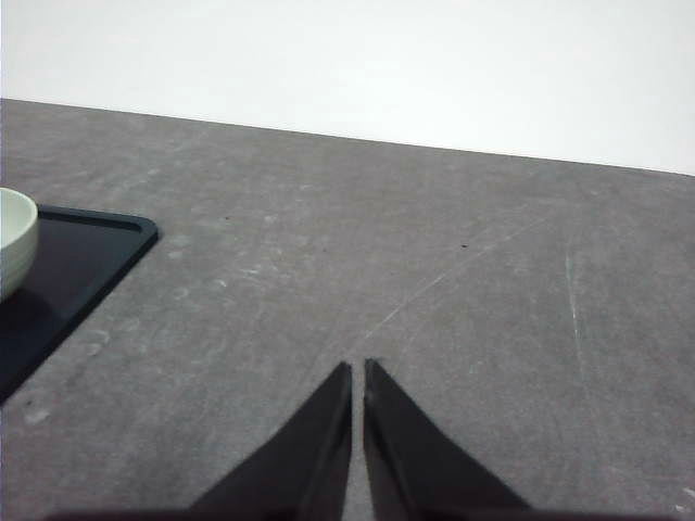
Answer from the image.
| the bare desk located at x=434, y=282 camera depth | 40.2 cm. |
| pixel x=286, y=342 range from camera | 32.5 cm. |
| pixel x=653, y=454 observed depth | 27.2 cm. |
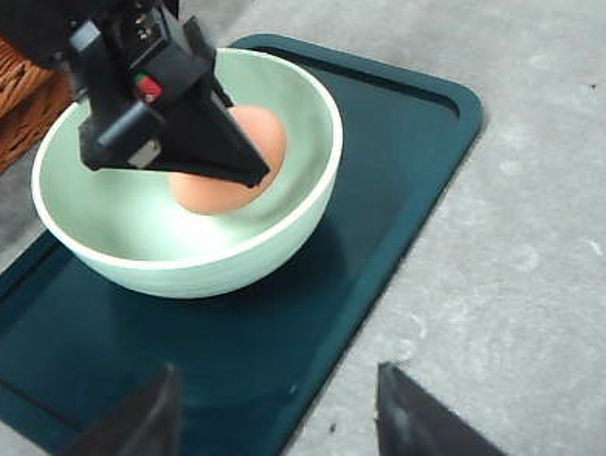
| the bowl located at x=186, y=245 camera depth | 33.6 cm. |
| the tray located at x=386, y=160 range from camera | 36.3 cm. |
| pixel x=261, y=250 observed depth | 27.1 cm. |
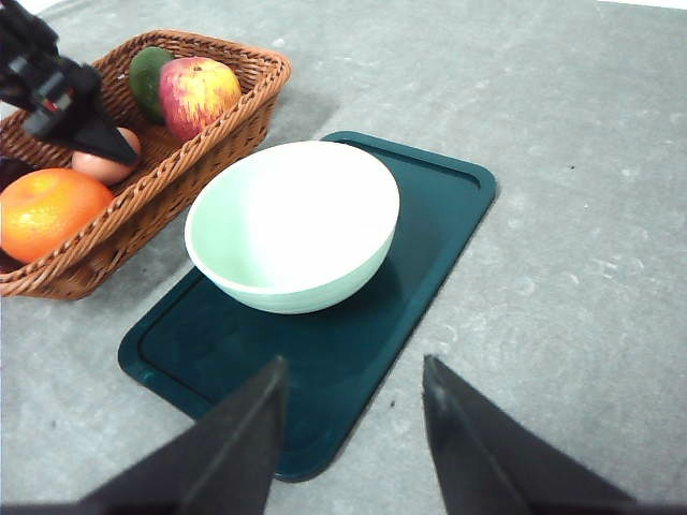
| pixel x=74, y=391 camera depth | 31.1 cm. |
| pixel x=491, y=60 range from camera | 49.8 cm. |
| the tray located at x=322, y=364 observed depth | 29.7 cm. |
